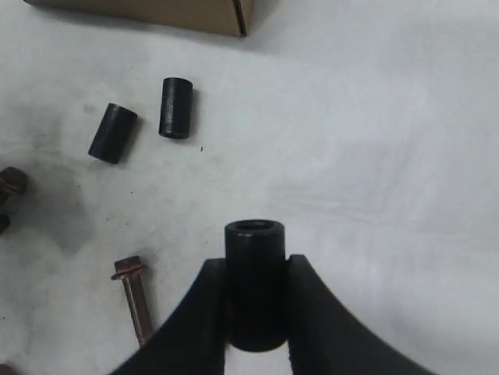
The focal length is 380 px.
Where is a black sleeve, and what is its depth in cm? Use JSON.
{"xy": [256, 290], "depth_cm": 10.6}
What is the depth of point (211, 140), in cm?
23.7
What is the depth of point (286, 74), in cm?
23.8
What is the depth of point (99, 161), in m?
0.239
